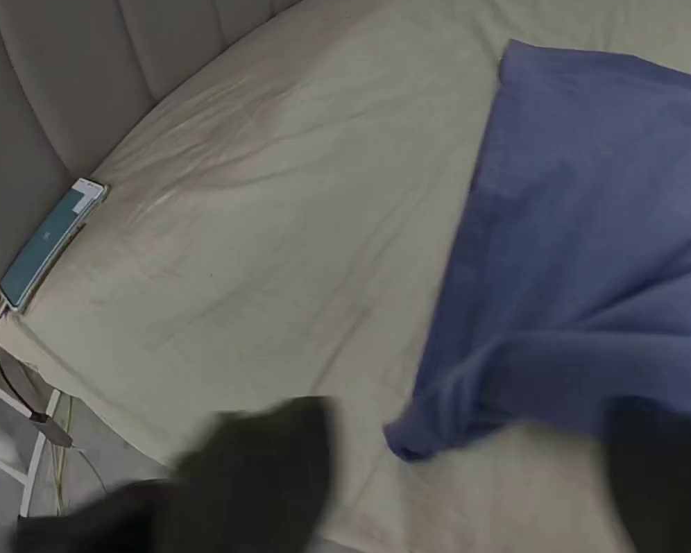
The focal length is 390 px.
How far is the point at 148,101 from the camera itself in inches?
19.11

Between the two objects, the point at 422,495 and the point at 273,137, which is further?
the point at 273,137

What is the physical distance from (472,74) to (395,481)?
0.398 meters

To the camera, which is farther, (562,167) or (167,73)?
(167,73)

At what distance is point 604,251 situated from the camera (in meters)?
0.224

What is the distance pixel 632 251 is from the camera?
218mm

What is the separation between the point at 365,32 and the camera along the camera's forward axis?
1.627 ft

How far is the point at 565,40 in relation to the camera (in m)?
0.406

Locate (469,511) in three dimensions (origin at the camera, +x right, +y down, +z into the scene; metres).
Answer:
(0.052, 0.118, 0.168)

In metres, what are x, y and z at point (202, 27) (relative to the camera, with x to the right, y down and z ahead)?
(-0.246, -0.360, 0.513)

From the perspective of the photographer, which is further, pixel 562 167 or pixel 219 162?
pixel 219 162

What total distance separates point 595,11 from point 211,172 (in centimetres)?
64.5

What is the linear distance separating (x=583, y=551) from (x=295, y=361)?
18.8 centimetres

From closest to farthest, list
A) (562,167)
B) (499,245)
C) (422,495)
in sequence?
1. (422,495)
2. (499,245)
3. (562,167)

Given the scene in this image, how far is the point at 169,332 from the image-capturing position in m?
0.269

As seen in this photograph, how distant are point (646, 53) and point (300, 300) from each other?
0.549 meters

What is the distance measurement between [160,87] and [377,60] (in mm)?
314

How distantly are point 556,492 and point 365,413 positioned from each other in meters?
0.108

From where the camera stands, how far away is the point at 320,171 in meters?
0.329

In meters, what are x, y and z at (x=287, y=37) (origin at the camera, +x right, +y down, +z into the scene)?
(-0.111, -0.356, 0.539)

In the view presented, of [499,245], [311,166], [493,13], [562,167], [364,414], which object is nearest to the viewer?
[364,414]

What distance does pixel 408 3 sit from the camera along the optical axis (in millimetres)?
556

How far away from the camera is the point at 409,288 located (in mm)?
246
